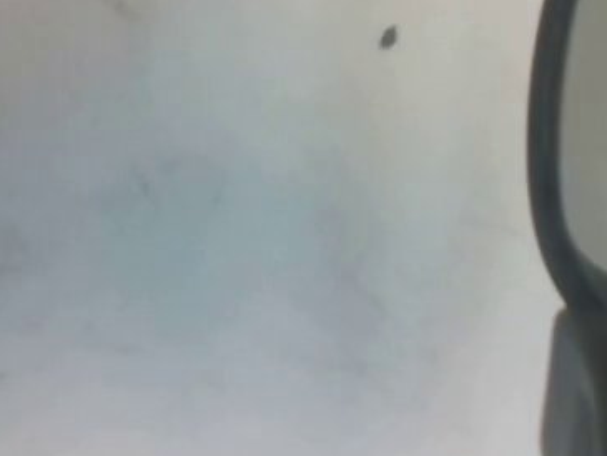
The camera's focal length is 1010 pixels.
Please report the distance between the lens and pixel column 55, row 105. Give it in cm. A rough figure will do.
20

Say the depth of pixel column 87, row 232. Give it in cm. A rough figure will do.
21

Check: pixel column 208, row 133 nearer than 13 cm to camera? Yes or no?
no

